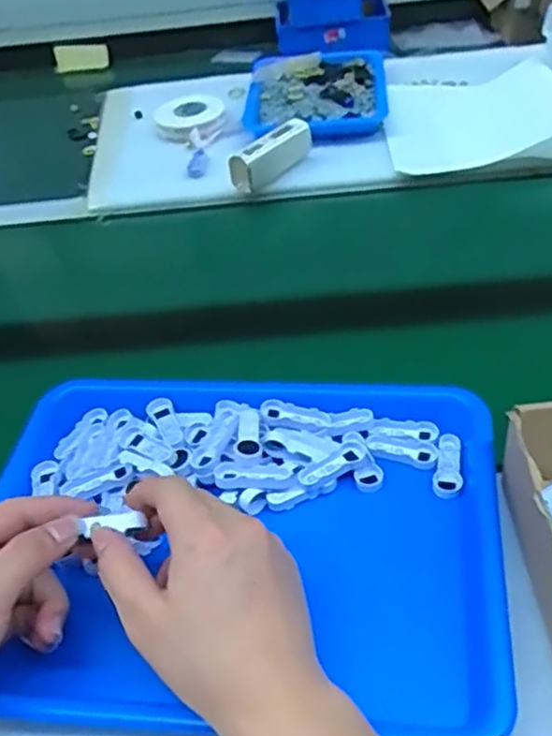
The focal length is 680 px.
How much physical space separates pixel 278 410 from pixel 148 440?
3.80 inches

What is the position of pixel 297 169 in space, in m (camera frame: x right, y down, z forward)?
(0.025, -0.227, 0.806)

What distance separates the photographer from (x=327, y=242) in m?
0.818

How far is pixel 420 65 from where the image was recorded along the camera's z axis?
93.8cm

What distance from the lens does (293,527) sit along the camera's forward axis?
1.516 ft

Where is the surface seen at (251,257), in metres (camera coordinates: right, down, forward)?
(-0.028, -0.129, 0.819)

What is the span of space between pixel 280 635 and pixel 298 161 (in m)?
0.618

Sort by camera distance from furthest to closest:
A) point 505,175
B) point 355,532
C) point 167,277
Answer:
point 167,277, point 505,175, point 355,532

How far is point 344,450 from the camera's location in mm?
470

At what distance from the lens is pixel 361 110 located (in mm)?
853

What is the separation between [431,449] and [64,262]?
0.569m

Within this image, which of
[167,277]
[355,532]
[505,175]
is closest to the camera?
[355,532]

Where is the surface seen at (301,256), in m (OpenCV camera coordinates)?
(0.031, -0.131, 0.825)

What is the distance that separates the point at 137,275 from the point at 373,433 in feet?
1.503

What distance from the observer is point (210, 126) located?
87.8 cm

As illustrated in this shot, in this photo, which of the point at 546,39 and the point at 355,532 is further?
the point at 546,39

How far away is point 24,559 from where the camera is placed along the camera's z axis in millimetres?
349

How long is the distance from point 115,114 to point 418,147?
42.5cm

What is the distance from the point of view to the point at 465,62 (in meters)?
0.928

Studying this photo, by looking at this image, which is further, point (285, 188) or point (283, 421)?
point (285, 188)

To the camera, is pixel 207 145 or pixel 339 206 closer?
pixel 339 206

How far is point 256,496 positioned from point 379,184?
0.443 meters

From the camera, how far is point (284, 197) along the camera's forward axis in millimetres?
796
